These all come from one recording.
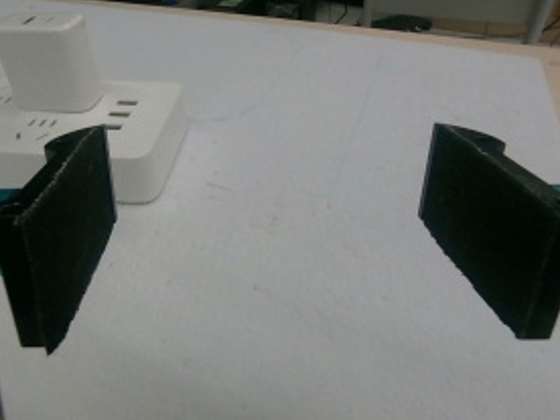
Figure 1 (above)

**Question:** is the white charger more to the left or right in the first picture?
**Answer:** left

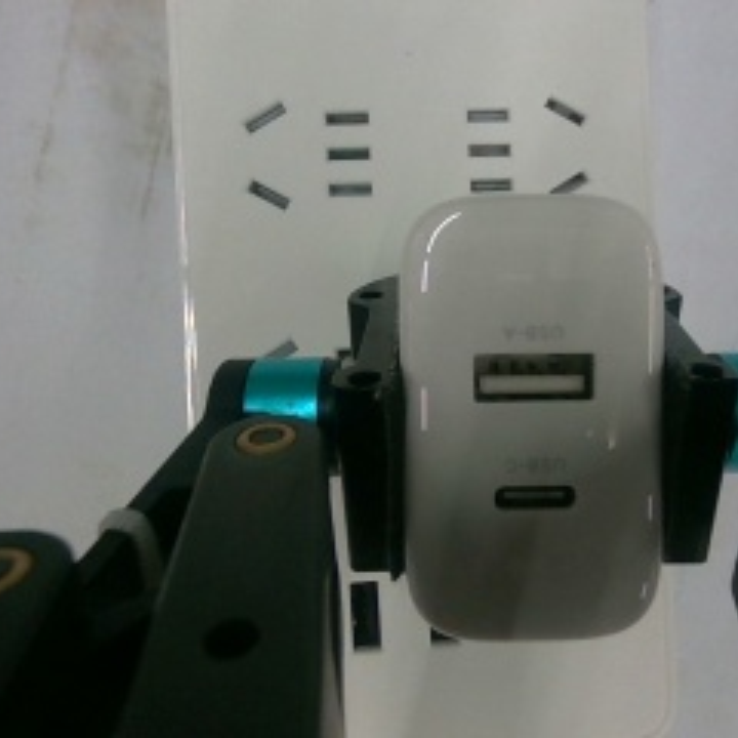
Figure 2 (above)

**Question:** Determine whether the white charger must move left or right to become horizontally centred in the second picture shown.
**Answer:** left

